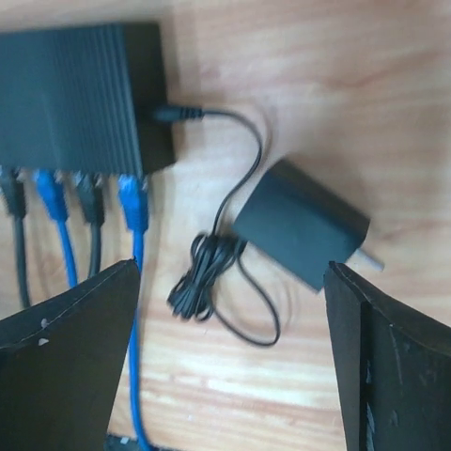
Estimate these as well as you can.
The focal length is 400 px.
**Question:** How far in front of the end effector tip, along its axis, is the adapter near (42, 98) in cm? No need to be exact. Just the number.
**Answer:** 8

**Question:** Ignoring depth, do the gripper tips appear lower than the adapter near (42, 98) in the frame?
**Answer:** yes

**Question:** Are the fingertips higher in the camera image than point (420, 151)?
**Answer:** no

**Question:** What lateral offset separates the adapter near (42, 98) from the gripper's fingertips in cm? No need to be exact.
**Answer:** 9 left

